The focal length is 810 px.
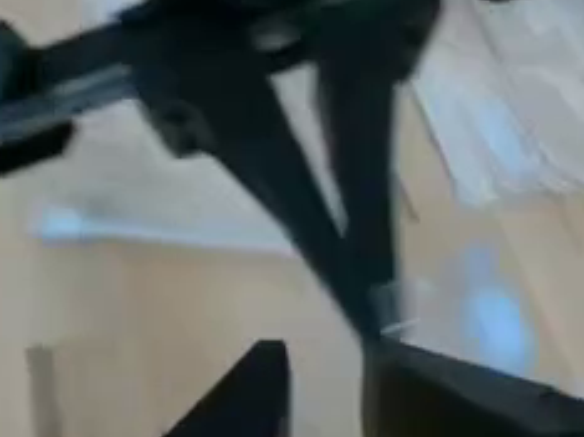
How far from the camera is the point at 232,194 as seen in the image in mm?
362

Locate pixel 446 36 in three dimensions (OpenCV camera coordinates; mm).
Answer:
(83, -99, 445)

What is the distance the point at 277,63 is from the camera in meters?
0.198

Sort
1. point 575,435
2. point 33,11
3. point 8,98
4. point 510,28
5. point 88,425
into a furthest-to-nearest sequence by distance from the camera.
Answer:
point 510,28, point 33,11, point 88,425, point 8,98, point 575,435

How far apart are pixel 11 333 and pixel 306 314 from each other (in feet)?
0.393

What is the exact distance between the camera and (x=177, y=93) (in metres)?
0.175

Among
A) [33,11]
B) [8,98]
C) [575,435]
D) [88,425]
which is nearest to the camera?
[575,435]

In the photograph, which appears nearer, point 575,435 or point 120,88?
point 575,435

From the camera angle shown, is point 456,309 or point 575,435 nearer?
point 575,435

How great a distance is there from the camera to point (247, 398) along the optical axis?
0.083m

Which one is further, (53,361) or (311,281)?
(311,281)

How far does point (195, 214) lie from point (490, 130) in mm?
160

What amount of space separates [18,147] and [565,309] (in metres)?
0.253

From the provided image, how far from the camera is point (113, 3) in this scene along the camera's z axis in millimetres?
415

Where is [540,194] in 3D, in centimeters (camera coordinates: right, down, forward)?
(11.9, -1.1, 39.5)

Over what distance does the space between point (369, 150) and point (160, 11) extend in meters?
0.057

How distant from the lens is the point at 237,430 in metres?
0.075

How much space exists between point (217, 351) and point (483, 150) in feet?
0.567

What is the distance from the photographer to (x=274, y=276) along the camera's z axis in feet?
1.129

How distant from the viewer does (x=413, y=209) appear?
0.377 metres

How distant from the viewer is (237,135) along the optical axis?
0.591 feet

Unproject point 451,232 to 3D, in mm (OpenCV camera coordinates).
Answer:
(72, 7, 374)

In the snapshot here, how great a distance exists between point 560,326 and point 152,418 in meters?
0.180
